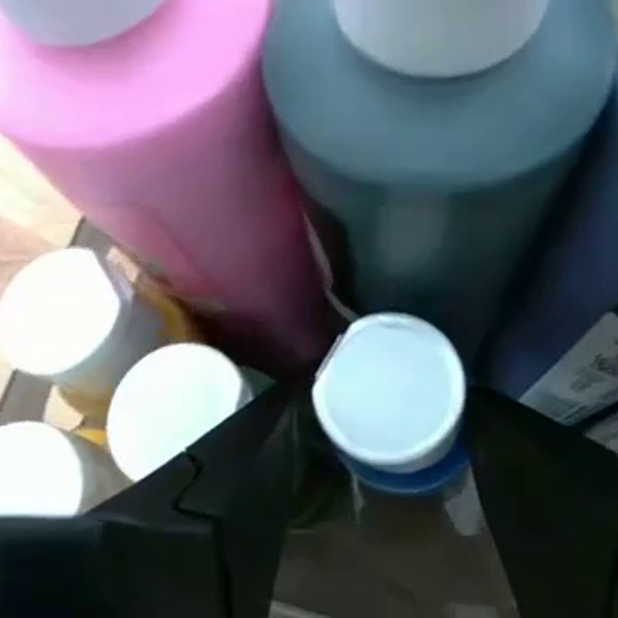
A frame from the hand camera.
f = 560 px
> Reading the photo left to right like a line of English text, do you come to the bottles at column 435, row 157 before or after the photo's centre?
after
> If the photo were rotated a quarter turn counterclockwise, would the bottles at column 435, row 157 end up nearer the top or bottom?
top
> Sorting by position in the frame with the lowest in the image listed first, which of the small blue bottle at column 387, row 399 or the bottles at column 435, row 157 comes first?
the small blue bottle
